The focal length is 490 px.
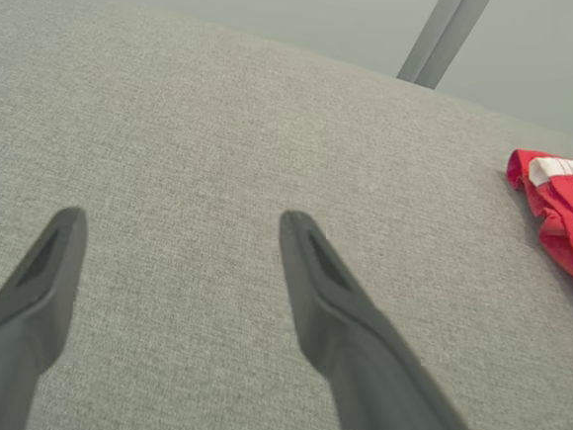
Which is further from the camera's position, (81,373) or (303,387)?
(303,387)

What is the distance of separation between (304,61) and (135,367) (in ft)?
1.110

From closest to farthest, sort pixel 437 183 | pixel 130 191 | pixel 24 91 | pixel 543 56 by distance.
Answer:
pixel 130 191 < pixel 24 91 < pixel 437 183 < pixel 543 56

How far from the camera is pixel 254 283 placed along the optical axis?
22.7cm

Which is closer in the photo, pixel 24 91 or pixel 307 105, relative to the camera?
pixel 24 91

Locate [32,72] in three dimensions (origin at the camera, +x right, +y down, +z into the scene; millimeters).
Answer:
(-162, -93, 281)

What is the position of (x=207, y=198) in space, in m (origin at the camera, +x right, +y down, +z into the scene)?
(-0.041, -0.009, 0.254)

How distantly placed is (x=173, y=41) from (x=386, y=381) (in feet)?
1.200

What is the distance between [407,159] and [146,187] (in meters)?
0.187

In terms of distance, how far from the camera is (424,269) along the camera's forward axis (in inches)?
10.80

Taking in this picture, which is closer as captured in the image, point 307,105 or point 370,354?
point 370,354

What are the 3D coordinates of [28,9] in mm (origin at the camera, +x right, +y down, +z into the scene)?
(-206, -169, 351)

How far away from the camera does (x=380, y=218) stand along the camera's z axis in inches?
11.44

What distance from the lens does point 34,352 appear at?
70 millimetres

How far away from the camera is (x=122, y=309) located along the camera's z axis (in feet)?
0.631

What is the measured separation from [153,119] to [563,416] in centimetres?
25.2

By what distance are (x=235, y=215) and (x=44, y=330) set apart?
18.0 centimetres

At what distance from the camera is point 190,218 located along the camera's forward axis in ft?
0.785

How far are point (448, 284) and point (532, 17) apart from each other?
0.673 m

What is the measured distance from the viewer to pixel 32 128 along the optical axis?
243 mm

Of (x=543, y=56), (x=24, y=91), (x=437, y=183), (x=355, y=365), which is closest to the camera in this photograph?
(x=355, y=365)

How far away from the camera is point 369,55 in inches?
31.92

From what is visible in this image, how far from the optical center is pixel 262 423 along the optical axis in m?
0.188
